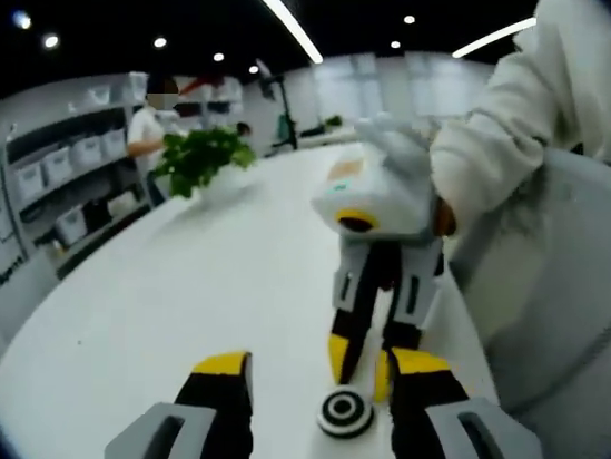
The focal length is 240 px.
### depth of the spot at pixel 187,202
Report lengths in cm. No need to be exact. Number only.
99

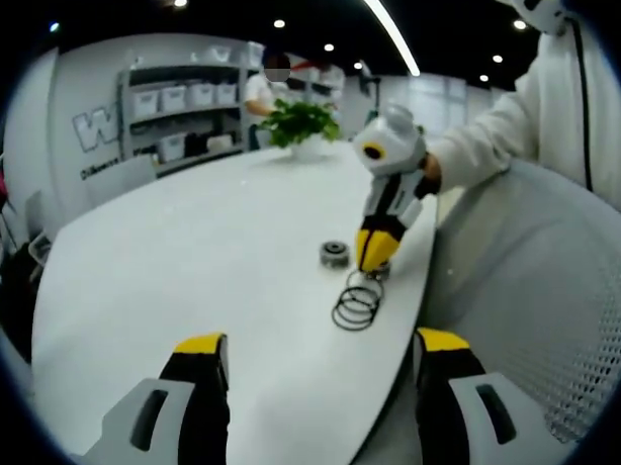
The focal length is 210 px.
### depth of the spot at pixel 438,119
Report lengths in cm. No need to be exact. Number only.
379

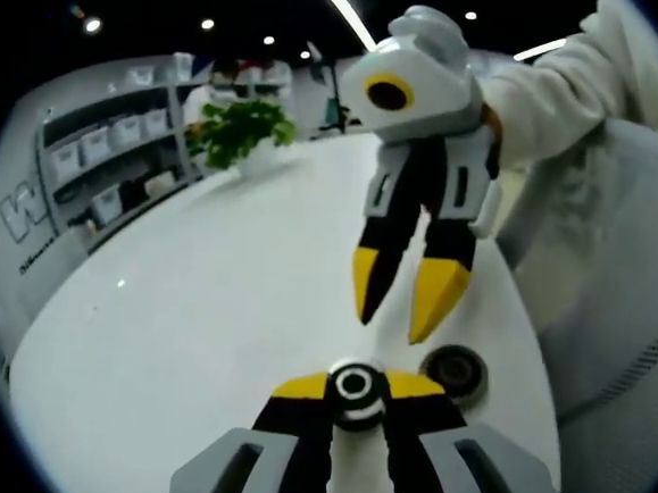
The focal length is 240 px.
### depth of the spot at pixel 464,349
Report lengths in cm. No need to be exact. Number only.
12

